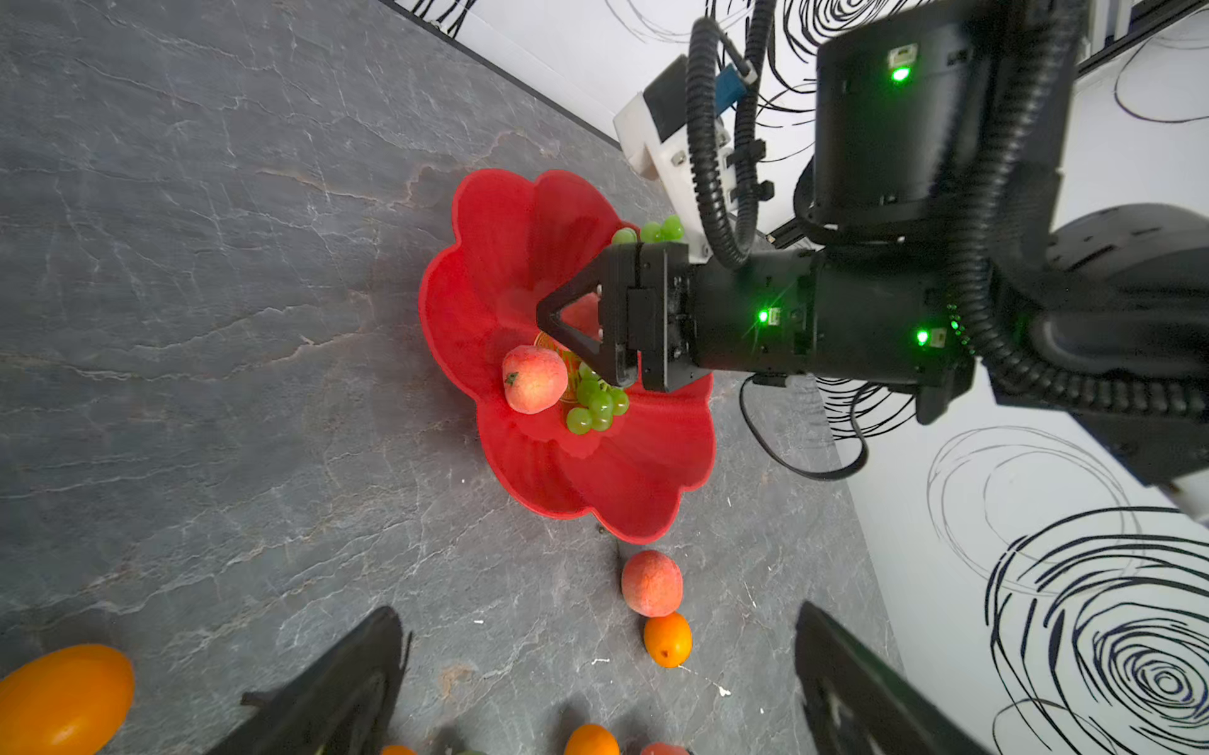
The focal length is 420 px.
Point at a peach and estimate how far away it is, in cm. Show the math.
Pixel: (652, 583)
Opposite edges: (621, 584), (682, 584)
Size in pixels = 682 - 621 = 61 px
True size ≈ 4.1 cm
Distance from the camera = focal length * true size / size in pixels = 420 * 4.1 / 61 = 28.2 cm
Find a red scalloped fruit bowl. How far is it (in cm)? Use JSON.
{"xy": [531, 231], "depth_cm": 31.7}
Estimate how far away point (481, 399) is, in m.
0.218
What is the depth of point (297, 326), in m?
0.216
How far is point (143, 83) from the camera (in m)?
0.204
